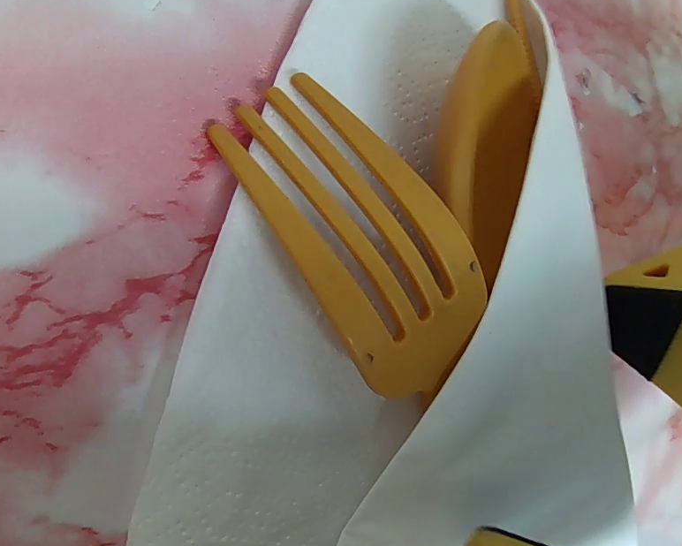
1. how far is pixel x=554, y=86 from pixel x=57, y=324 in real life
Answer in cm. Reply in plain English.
Measured point to point, pixel x=57, y=324 and pixel x=554, y=86 are 9.2 centimeters apart.
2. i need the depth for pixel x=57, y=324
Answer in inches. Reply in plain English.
In this image, the depth of pixel x=57, y=324 is roughly 2.6 inches.
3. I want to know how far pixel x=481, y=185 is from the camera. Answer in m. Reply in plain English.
In camera coordinates, pixel x=481, y=185 has a depth of 0.094 meters.
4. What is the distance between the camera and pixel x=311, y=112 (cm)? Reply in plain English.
The z-distance from the camera to pixel x=311, y=112 is 8.7 centimeters.
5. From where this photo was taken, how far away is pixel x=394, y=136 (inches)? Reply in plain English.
The distance between the lens and pixel x=394, y=136 is 3.8 inches.
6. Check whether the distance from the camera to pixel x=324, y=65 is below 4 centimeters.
no
